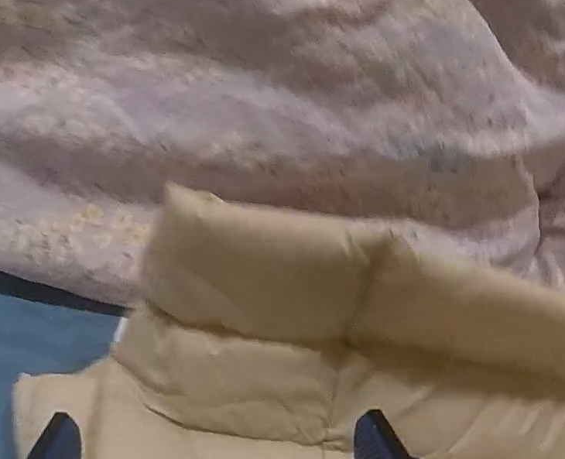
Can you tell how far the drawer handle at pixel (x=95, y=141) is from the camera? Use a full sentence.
I can't see the drawer handle here.
What's the spatial distance between pixel (x=504, y=84) and pixel (x=221, y=119)? Use a full sentence.
The distance of pixel (x=504, y=84) from pixel (x=221, y=119) is about 18.5 centimeters.
heaped lilac duvet visible? Reply YES or NO.
YES
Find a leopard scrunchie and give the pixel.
This image doesn't seem to have a leopard scrunchie in it.
Estimate depth: pixel (x=179, y=28). Use a full sentence.
In this image, the depth of pixel (x=179, y=28) is roughly 25.3 centimeters.
